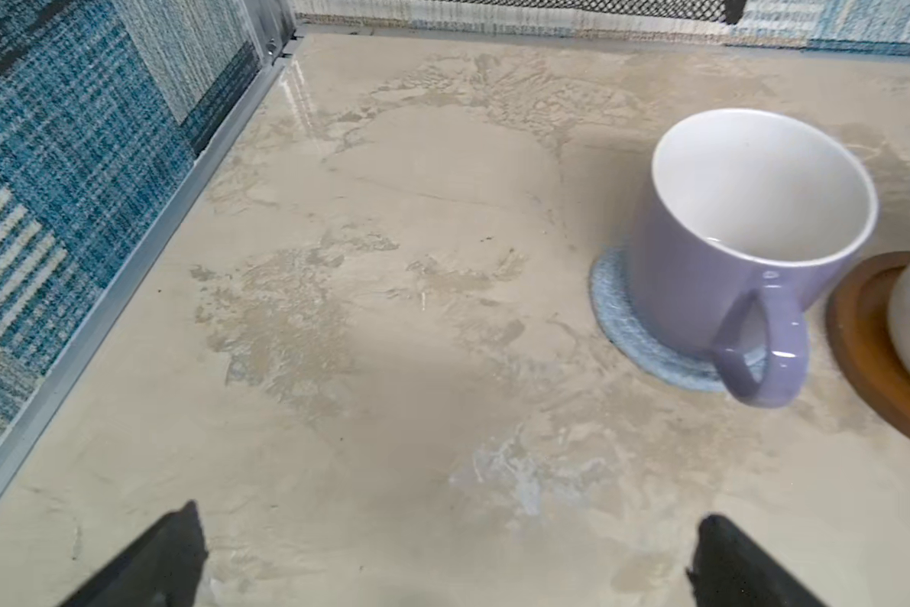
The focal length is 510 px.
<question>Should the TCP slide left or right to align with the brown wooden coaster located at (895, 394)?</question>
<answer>I'd say right.</answer>
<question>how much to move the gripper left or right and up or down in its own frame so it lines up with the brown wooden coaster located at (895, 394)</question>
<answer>It's 21.5 centimetres right and 7.7 centimetres down in the gripper's frame.</answer>
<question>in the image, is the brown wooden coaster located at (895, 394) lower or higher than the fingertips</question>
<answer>In the image, the brown wooden coaster located at (895, 394) appears higher than the fingertips.</answer>
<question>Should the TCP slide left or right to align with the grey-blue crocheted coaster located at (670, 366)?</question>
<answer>I'd say right.</answer>
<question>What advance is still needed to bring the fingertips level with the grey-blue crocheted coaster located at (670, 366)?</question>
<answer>14.8 centimetres.</answer>
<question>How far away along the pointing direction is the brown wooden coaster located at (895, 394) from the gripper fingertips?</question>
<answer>About 12.3 centimetres, forward only.</answer>
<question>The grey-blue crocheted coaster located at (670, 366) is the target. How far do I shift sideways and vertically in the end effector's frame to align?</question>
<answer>Shift 11.9 centimetres right and 8.0 centimetres down.</answer>
